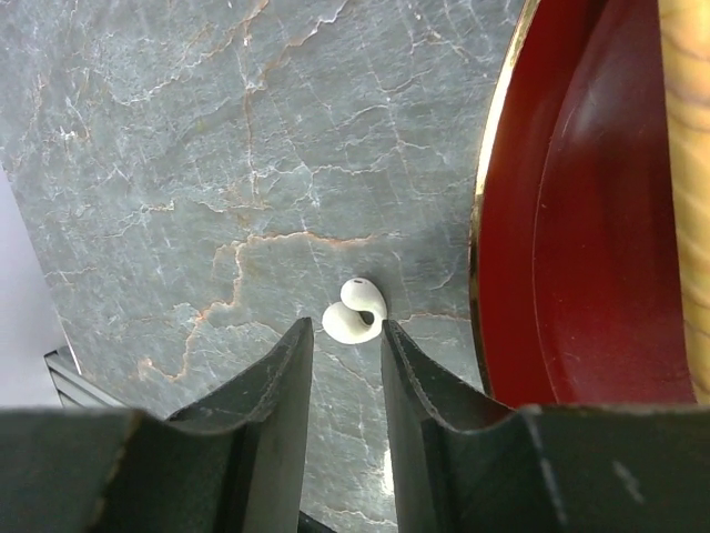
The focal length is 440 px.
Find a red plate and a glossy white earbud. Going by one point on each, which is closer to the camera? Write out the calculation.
Red plate: pixel (575, 302), depth ≈ 12.4 cm
Glossy white earbud: pixel (344, 322), depth ≈ 17.1 cm
Compare the depths: 12.4 < 17.1
Answer: red plate
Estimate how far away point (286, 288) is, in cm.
20.1
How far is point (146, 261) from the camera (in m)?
0.268
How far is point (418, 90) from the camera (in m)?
0.134
